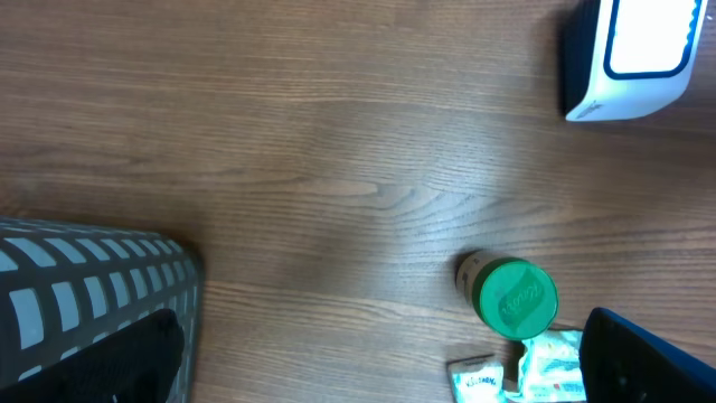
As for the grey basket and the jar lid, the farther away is the jar lid.
